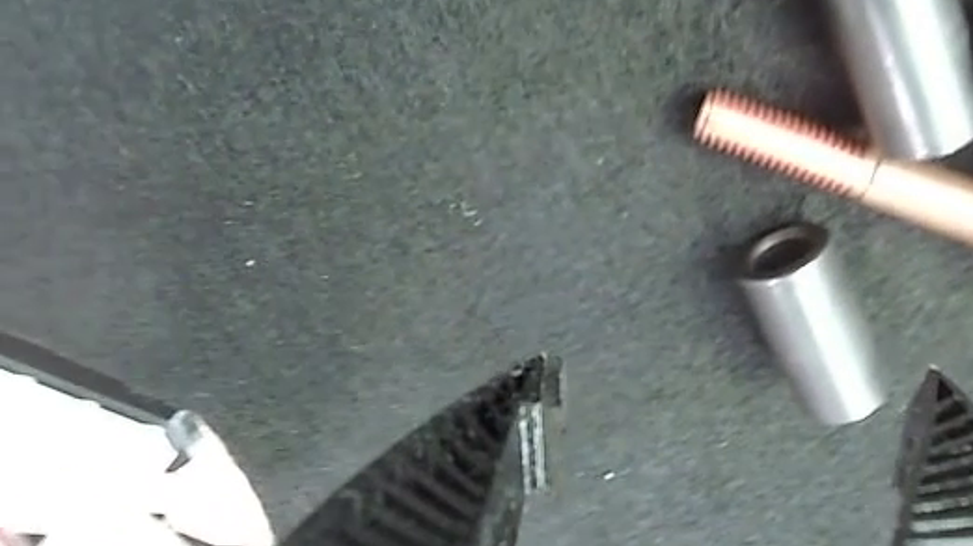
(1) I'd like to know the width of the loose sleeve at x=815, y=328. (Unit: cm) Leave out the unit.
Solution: 1.9
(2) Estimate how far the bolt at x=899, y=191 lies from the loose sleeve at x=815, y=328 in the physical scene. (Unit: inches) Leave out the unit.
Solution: 1.3
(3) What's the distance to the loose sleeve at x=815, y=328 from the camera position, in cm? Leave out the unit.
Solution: 16.6
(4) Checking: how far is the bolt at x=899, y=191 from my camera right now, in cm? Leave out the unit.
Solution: 15.0
